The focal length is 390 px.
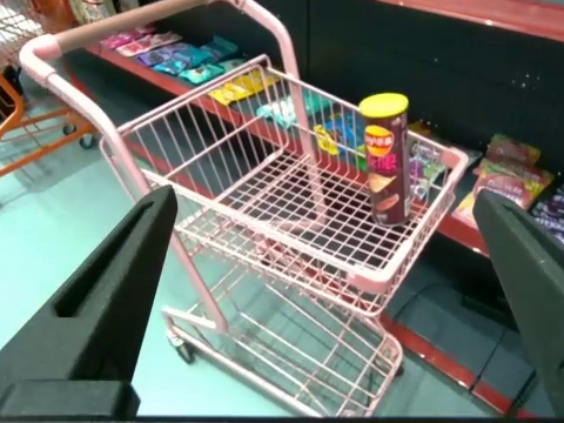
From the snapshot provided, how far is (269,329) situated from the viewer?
1165mm

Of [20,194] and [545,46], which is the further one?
[20,194]

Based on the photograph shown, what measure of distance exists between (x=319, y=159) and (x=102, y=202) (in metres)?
1.147

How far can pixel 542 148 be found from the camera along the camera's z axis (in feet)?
2.794

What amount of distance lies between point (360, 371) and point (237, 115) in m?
0.807

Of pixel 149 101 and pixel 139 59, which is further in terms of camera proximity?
pixel 149 101

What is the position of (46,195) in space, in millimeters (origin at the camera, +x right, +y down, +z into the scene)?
(-1068, -71, 1777)

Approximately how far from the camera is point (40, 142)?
6.863 ft

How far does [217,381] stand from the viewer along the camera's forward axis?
1.086 m

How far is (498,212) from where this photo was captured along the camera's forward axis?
10.8 cm

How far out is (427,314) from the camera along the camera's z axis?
1.058 m

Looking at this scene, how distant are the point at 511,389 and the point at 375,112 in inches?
32.15

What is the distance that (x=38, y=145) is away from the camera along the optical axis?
2059 millimetres

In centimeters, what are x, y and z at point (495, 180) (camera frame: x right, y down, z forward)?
(46.2, -6.7, 79.7)

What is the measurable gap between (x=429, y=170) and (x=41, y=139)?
208.0cm

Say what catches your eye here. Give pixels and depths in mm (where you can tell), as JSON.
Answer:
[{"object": "pink cart", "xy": [194, 129]}, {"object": "purple chip can", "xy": [384, 159], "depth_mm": 563}]

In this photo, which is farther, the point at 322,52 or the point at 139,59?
the point at 139,59

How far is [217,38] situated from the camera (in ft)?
4.765
